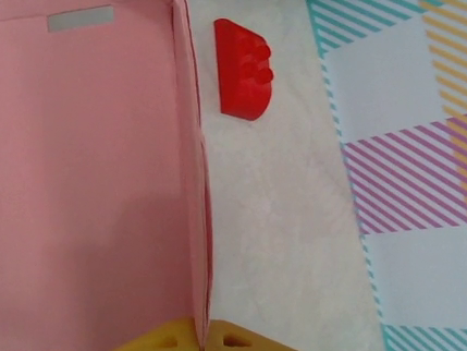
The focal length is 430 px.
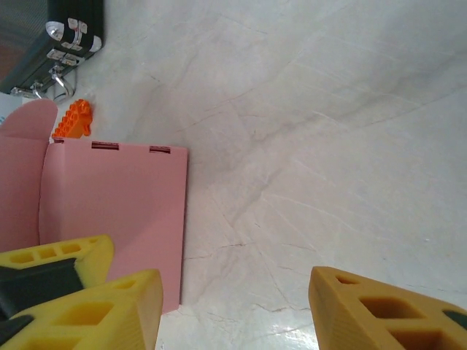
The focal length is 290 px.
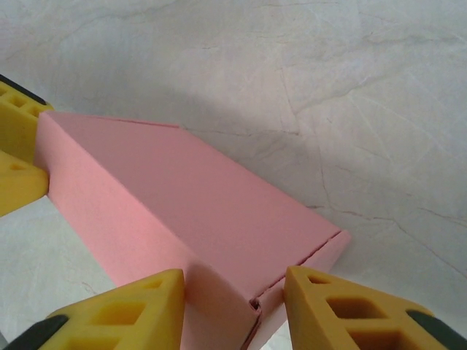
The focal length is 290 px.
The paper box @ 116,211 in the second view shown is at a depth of 220 millimetres.
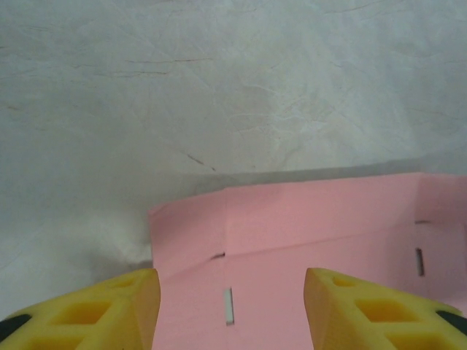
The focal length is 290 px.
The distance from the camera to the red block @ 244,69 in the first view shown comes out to 273 millimetres.
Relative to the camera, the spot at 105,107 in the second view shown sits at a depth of 378 millimetres.
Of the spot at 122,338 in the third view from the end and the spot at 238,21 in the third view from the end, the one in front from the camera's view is the spot at 122,338 in the third view from the end.
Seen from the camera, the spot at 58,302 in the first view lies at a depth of 135 millimetres.
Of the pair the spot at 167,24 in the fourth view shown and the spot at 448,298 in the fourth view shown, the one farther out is the spot at 448,298 in the fourth view shown.
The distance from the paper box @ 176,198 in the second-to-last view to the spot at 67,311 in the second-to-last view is 61 millimetres.
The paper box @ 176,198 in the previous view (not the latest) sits 121 millimetres from the camera.
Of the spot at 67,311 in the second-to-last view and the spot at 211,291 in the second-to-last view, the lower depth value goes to the spot at 67,311 in the second-to-last view.
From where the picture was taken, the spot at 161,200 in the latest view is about 153 millimetres away.
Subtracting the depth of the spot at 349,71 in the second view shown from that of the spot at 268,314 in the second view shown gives 36 millimetres.
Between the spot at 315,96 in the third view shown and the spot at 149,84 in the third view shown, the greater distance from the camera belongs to the spot at 149,84 in the third view shown.
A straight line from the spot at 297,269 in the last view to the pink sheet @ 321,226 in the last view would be 32 millimetres long.
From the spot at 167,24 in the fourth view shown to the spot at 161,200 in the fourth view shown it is 101 millimetres.
